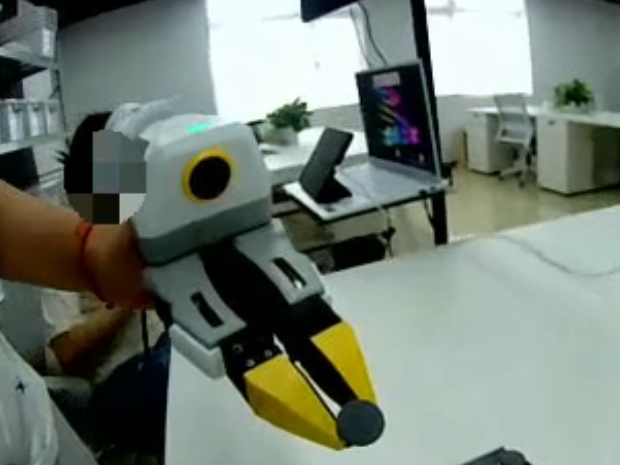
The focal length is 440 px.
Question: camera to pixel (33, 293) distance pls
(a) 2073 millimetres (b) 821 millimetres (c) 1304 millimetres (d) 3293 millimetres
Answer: b

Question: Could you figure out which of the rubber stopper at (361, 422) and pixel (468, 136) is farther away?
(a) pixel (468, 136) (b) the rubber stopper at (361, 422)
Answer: a

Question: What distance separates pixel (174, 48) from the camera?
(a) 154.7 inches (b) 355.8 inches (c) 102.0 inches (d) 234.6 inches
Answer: a

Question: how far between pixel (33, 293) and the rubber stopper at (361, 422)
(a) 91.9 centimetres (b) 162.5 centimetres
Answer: a

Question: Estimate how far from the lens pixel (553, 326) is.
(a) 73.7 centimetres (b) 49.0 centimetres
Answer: b

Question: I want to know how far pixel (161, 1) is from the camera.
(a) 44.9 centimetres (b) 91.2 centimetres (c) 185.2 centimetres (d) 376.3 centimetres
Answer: d

